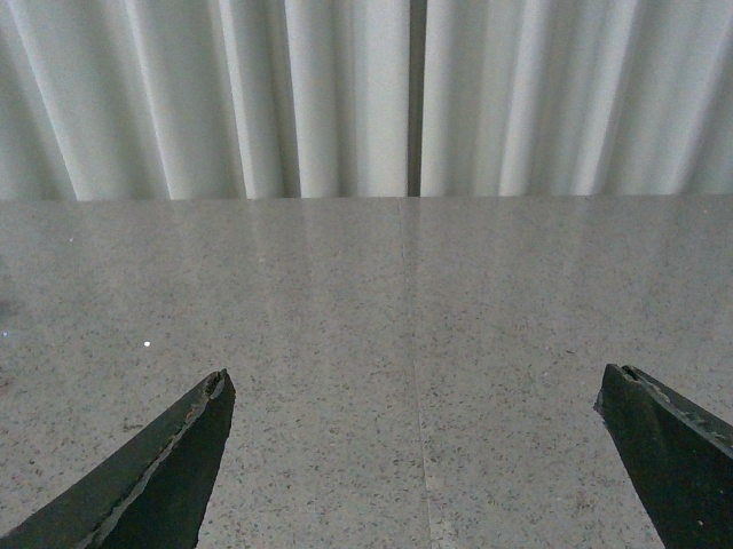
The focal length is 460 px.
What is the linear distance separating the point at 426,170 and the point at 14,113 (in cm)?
58.3

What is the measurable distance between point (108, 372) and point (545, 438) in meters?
0.311

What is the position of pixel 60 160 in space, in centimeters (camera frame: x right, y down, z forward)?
(-45.2, -17.6, 66.5)

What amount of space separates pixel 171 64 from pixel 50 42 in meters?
0.143

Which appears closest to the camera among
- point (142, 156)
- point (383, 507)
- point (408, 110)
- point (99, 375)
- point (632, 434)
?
point (632, 434)

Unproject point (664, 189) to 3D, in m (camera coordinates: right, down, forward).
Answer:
(0.443, -0.135, 0.673)

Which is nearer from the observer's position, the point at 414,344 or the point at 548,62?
the point at 414,344

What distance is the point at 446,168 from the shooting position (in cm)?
65.8

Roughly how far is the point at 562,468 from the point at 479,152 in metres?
0.499

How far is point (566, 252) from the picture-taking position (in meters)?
0.505

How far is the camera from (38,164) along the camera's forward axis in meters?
0.670

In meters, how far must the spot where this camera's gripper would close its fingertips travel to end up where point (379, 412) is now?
0.213

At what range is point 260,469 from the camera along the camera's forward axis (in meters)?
0.265

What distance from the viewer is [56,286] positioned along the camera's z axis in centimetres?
44.8

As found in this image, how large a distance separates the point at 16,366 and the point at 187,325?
0.125 meters

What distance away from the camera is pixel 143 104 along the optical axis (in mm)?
630

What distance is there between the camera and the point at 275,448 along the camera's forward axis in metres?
0.278

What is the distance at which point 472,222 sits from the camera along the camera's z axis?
579 mm

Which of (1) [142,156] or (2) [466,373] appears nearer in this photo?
(2) [466,373]

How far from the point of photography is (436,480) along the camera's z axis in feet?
0.845

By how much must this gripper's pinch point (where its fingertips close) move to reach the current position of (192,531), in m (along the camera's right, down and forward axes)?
(-0.040, 0.024, -0.018)

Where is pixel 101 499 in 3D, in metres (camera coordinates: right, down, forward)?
(-0.037, 0.031, 0.063)

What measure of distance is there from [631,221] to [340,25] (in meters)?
0.451

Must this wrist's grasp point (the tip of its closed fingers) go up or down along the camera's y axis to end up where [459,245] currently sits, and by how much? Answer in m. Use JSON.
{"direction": "up", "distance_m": 0.062}

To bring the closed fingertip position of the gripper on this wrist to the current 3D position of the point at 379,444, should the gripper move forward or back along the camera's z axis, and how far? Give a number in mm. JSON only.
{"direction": "forward", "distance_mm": 180}

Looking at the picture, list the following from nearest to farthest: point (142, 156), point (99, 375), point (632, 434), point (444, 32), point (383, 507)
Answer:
point (632, 434) → point (383, 507) → point (99, 375) → point (444, 32) → point (142, 156)
